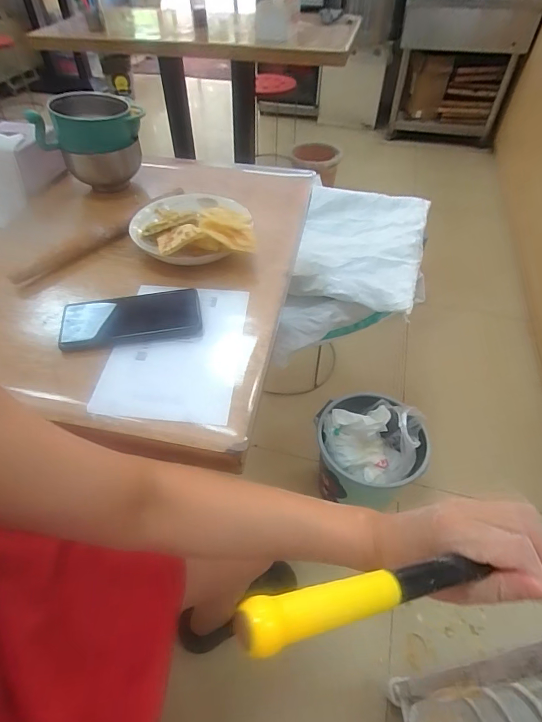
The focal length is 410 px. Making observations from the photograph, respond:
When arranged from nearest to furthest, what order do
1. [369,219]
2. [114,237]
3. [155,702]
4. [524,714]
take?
[155,702]
[114,237]
[524,714]
[369,219]

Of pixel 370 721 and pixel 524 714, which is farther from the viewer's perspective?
pixel 370 721

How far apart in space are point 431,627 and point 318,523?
30.77 inches

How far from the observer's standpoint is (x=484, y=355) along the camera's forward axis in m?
1.52

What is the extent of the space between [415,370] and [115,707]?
141.3 cm

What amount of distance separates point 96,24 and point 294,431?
1.63m

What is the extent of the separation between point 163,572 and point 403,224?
93.5 cm

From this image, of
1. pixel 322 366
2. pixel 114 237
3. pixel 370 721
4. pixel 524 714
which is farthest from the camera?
pixel 322 366

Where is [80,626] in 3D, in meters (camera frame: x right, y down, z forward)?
(-0.207, 0.289, 0.430)

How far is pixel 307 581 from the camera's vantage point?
1.00 metres

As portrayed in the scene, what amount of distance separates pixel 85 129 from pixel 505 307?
1480 mm

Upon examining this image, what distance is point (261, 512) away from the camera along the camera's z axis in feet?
1.17

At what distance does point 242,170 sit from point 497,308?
47.62 inches

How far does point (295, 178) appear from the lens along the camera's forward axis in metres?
0.77

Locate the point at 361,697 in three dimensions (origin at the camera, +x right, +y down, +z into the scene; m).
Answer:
(0.184, 0.687, 0.824)

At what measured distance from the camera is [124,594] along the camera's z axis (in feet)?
1.55

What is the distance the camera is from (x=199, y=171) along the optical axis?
77.1 cm

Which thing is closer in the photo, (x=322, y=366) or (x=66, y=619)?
(x=66, y=619)

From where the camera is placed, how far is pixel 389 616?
0.93m

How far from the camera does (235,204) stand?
2.063 ft

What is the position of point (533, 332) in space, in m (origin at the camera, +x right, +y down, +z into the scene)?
(0.900, -0.095, 1.447)

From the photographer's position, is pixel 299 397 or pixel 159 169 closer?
pixel 159 169

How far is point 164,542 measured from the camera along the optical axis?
1.133 ft
